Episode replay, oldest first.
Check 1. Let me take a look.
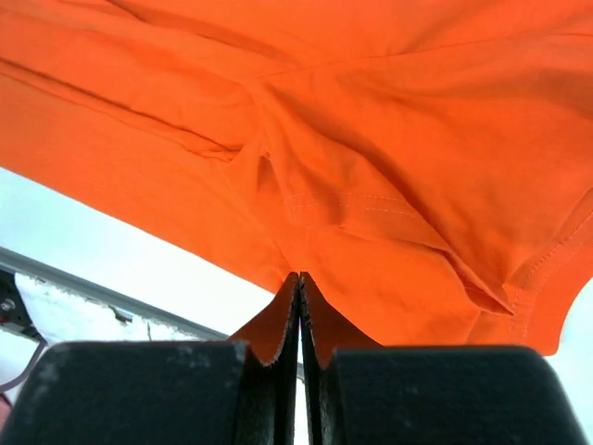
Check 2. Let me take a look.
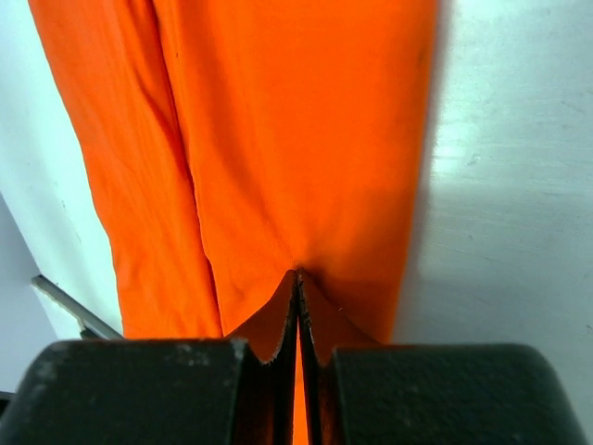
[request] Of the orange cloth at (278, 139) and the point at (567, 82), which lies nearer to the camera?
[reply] The point at (567, 82).
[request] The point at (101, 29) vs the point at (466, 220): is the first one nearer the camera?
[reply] Nope.
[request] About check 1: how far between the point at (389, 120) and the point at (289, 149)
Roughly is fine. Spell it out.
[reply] Five centimetres.
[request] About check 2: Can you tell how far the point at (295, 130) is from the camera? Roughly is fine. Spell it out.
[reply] Twelve centimetres.
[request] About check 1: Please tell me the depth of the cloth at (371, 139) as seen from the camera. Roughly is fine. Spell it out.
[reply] Nineteen centimetres.
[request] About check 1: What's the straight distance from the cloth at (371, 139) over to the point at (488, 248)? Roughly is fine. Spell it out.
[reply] Nine centimetres.
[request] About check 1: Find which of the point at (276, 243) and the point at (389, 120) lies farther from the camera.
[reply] The point at (276, 243).
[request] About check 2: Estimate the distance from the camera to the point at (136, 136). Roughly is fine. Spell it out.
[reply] Twenty centimetres.
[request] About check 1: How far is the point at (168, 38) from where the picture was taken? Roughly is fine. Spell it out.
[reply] Nineteen centimetres.
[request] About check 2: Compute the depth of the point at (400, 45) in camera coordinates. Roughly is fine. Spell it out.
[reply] Nine centimetres.
